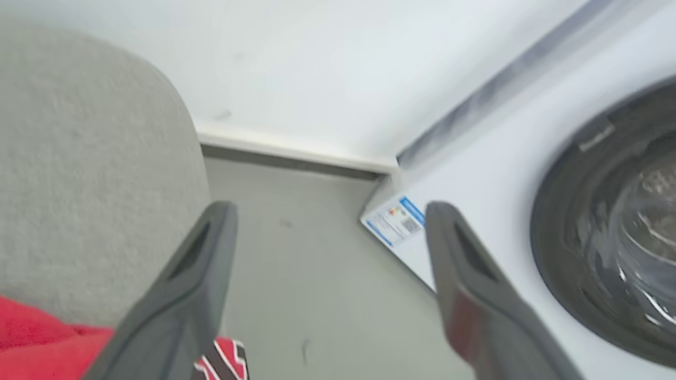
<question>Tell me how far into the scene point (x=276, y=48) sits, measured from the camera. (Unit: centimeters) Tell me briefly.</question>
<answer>Around 58.8 cm.</answer>
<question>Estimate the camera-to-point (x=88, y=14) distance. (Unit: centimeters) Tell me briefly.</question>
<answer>Depth: 48.9 cm.</answer>
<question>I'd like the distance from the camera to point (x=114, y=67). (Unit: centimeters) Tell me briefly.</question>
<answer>It's 33.6 cm away.</answer>
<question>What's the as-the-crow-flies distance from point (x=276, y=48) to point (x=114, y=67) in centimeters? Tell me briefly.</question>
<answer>Somewhere around 28.0 cm.</answer>
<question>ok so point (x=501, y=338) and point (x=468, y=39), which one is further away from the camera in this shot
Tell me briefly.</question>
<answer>Point (x=468, y=39), by depth.</answer>
